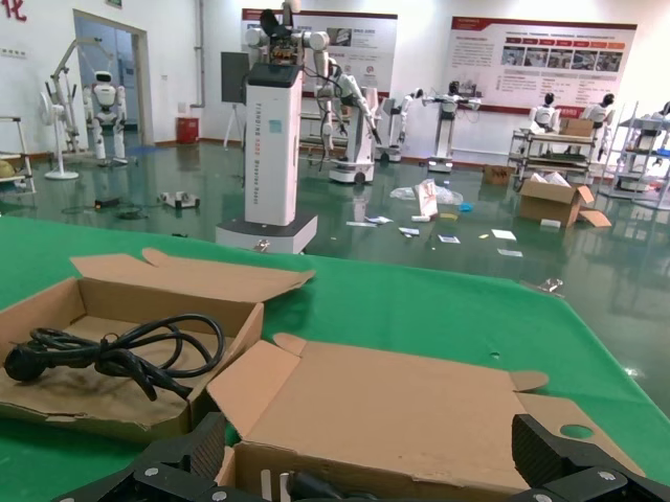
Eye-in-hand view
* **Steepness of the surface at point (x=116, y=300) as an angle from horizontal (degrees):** 84°
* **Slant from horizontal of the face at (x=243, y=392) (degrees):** 31°
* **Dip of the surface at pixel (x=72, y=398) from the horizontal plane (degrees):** 1°
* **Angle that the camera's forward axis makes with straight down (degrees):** 70°
